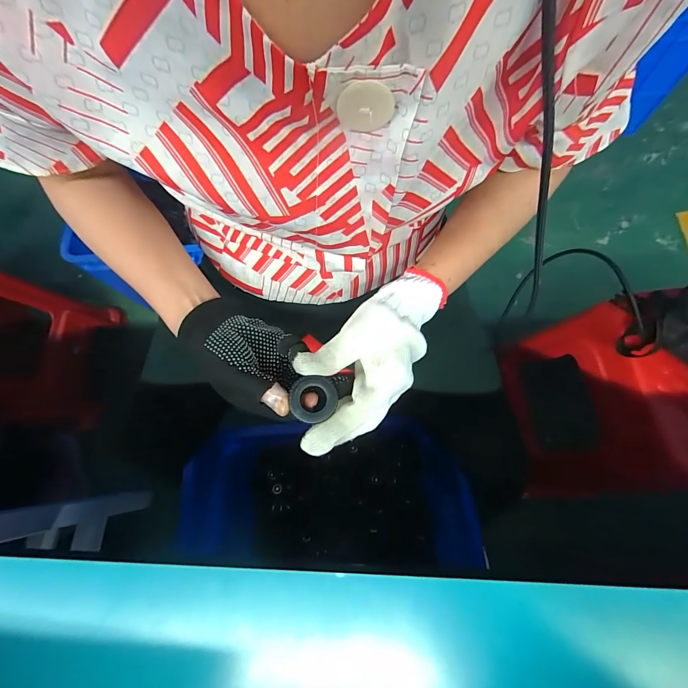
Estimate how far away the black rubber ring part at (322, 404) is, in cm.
25.2
